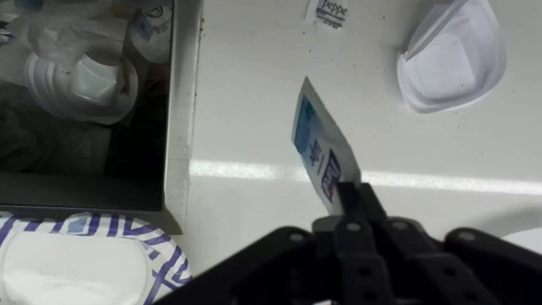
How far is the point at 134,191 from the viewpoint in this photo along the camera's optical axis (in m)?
0.333

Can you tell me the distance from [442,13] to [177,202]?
23.3 cm

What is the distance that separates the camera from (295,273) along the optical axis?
0.118 metres

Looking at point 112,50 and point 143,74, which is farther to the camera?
point 143,74

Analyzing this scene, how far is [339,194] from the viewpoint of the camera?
15.5 cm

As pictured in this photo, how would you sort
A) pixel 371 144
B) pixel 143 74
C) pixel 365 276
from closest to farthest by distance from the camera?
pixel 365 276
pixel 371 144
pixel 143 74

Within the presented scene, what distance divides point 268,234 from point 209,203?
0.645 feet

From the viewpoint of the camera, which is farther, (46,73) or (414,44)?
(46,73)

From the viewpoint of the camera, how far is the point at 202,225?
31.6 centimetres

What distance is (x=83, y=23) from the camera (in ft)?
1.435

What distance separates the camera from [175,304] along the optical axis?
0.091 metres

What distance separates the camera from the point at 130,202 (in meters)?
0.310

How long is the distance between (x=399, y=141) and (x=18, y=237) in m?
0.292

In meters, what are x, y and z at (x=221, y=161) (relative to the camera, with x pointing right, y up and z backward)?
(-0.037, -0.007, -0.307)

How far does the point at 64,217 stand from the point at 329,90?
0.662 ft

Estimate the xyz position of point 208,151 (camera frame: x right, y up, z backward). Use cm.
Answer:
(-4.7, 0.1, -30.3)

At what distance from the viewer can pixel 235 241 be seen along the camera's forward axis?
0.324m
